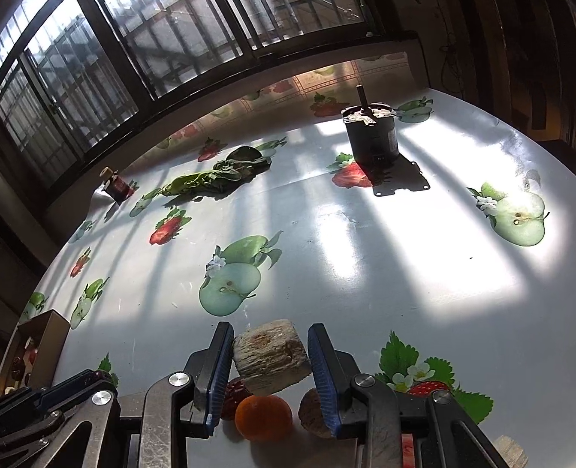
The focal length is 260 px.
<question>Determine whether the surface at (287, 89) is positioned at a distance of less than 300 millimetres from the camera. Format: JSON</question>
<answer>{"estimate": false}</answer>
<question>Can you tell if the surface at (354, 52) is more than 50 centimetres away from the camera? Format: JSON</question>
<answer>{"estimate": true}</answer>
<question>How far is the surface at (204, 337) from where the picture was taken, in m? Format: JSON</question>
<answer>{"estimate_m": 0.184}</answer>
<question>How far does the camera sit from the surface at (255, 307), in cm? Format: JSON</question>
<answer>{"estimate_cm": 19.2}</answer>
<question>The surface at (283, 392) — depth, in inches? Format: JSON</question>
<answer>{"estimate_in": 5.3}</answer>
